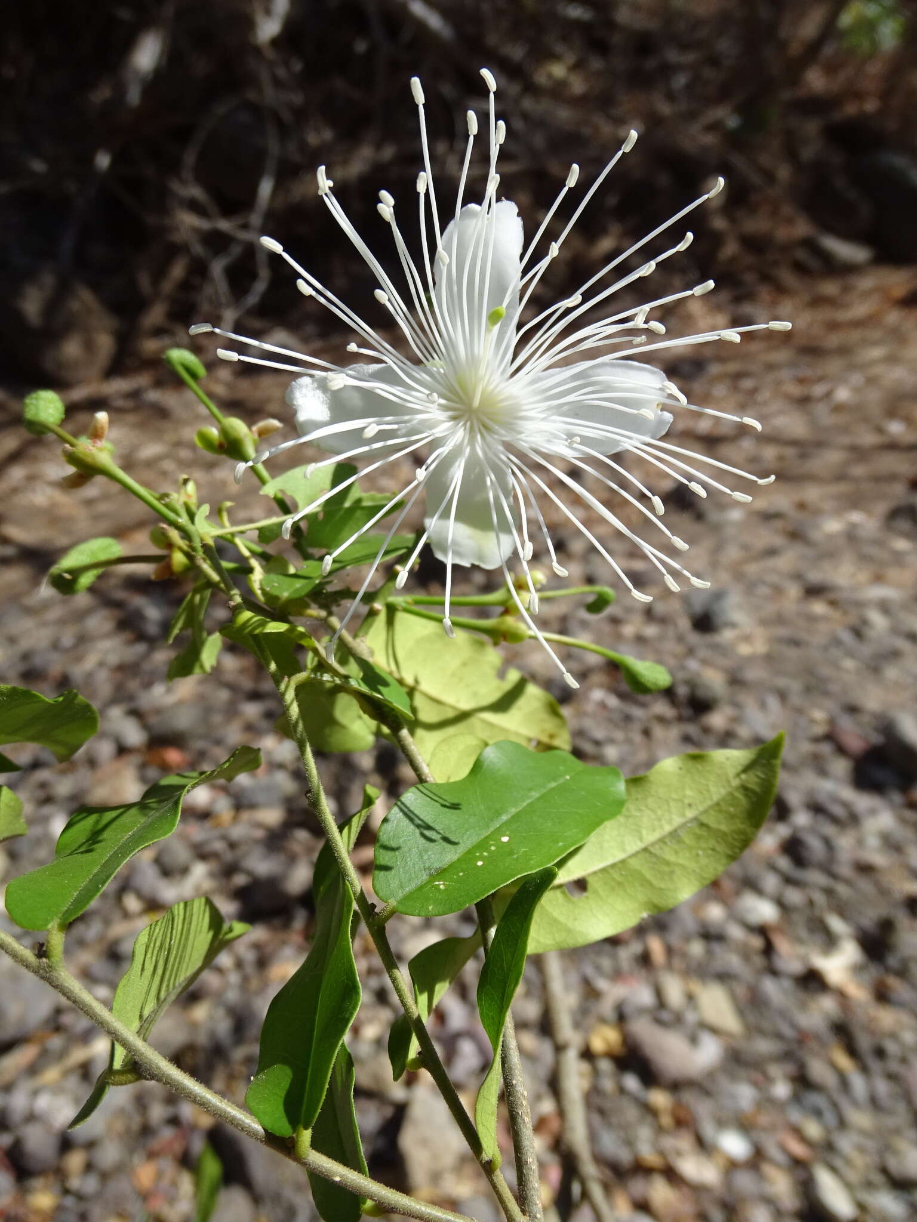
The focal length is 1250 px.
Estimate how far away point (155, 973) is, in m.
0.16
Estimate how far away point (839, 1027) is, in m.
0.28
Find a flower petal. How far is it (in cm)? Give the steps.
Position in the image: (472, 269)
Edges: (468, 343), (501, 199)
Apparent span = sqrt((501 - 468)^2 + (343 - 199)^2) = 148 px
Actual span: about 2.1 cm
Depth = focal length * actual span / apparent span = 1250 * 2.1 / 148 = 17.7 cm
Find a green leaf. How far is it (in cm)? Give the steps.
Position in the image: (312, 1006)
Edges: (277, 1135), (368, 786)
Apparent span = sqrt((368 - 277)^2 + (1135 - 786)^2) = 361 px
Actual span: about 4.1 cm
Depth = focal length * actual span / apparent span = 1250 * 4.1 / 361 = 14.2 cm
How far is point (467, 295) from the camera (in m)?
0.18
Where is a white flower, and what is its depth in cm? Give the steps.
Position in the image: (499, 382)
Edges: (318, 171), (690, 582)
Apparent span = sqrt((690 - 318)^2 + (582 - 171)^2) = 554 px
Actual span: about 7.9 cm
Depth = focal length * actual span / apparent span = 1250 * 7.9 / 554 = 17.8 cm
